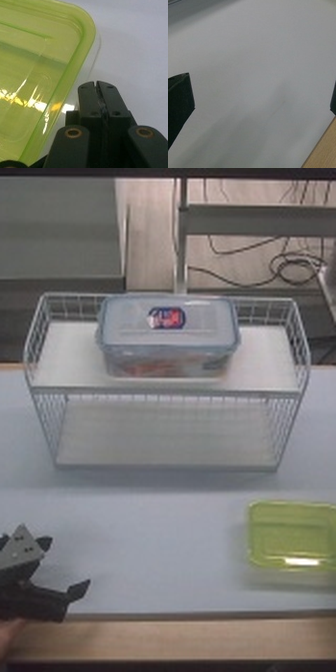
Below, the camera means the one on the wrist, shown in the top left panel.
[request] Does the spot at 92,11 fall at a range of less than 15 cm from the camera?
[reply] no
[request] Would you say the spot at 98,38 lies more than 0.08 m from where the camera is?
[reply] yes
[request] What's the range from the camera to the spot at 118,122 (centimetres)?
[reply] 8.0
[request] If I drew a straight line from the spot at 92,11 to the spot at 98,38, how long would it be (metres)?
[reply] 0.031
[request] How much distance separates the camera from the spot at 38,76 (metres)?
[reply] 0.170
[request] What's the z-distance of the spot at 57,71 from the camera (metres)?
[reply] 0.171
